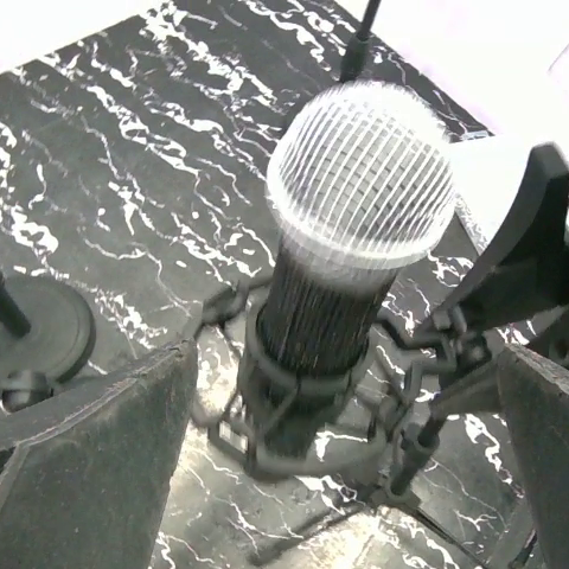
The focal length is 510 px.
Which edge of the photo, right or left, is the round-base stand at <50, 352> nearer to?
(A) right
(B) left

B

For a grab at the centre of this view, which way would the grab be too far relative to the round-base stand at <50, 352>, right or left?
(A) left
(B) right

B

